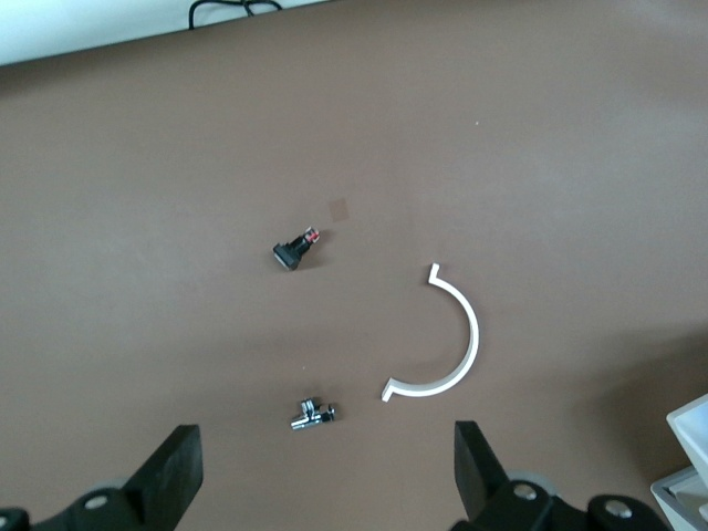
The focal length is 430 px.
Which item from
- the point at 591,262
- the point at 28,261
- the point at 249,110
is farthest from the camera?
the point at 28,261

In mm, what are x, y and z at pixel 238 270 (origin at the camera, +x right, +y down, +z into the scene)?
(-167, 0, 602)

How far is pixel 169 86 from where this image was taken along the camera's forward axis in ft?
1.977

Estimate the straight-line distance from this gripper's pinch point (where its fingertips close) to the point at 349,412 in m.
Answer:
0.448

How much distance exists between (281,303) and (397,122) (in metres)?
0.293

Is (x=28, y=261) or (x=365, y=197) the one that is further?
(x=28, y=261)

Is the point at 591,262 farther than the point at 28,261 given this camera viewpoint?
No

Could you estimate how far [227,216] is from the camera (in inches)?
23.64

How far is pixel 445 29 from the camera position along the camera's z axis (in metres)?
0.563

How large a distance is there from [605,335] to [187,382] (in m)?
0.576

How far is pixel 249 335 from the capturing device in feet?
1.979

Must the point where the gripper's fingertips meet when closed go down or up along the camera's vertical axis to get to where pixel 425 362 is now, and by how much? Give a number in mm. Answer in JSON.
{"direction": "down", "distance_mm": 62}

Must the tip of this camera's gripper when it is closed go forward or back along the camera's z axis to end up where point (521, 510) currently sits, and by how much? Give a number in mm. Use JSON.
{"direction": "back", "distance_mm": 67}

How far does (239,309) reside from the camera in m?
0.603

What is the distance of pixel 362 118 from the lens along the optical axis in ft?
1.894

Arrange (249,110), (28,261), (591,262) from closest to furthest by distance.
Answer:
(591,262), (249,110), (28,261)

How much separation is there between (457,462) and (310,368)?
0.467 m

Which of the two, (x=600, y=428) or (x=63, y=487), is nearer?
(x=600, y=428)

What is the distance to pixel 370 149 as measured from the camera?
1.895 ft

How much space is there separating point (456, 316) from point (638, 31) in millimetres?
430

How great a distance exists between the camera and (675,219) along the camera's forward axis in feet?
1.776

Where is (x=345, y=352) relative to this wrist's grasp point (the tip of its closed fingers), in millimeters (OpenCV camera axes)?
(-6, 50, 426)

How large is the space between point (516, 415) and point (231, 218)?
471 millimetres

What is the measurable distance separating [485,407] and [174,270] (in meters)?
0.472

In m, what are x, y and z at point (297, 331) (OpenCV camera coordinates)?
(-0.084, 0.085, 0.596)

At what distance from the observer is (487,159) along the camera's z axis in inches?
22.16

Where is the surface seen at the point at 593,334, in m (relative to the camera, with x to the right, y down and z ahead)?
(0.308, 0.084, 0.556)
